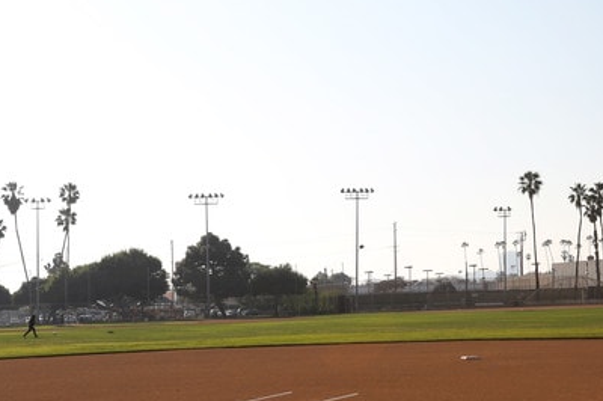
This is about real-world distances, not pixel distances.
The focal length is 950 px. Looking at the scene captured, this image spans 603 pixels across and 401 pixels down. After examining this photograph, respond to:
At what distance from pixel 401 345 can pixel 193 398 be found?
1996 cm

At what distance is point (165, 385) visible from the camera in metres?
24.1

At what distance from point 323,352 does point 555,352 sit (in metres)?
8.80

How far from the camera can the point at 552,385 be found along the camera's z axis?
2159 cm

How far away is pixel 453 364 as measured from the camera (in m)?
28.7

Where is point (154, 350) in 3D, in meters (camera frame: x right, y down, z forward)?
(-6.52, 6.66, 41.80)

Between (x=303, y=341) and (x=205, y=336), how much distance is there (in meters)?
12.0

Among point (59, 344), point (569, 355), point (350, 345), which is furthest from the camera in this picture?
point (59, 344)

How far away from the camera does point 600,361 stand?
2837 cm

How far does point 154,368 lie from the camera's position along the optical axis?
99.4 ft

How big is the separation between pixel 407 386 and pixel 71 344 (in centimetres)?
3127

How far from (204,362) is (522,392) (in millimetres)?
14666

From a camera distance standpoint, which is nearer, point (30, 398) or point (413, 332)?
point (30, 398)

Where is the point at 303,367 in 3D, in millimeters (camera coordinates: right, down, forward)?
(69, 5110, 29019)

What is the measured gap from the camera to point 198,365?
102 ft

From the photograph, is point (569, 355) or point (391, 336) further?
point (391, 336)

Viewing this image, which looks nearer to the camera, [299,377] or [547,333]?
[299,377]

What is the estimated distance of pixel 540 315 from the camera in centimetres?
7442

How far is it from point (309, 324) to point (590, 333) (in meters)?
32.2

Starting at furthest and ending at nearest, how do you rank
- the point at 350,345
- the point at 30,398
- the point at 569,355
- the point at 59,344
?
1. the point at 59,344
2. the point at 350,345
3. the point at 569,355
4. the point at 30,398

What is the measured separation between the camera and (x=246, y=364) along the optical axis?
31.0m

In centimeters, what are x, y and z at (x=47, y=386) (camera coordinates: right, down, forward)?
(-679, 498, 2505)

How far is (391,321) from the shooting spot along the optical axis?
242 ft
